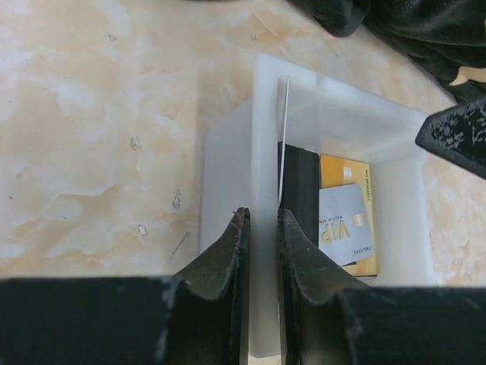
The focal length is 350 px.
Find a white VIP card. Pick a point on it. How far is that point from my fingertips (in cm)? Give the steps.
Where the fingertips would meet: pixel (264, 217), depth ~ 14.9 cm
White VIP card: pixel (345, 242), depth ~ 24.3 cm
Ahead = object depth - fingertip depth = 24.3 - 14.9 = 9.4 cm
Right of the fingertips ~ 5.6 cm
Down from the fingertips ~ 3.0 cm
Distance = sqrt(ahead**2 + right**2 + down**2) = sqrt(9.4**2 + 5.6**2 + 3.0**2) = 11.3 cm
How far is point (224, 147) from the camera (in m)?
0.179
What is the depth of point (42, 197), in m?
0.159
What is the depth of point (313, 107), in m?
0.179
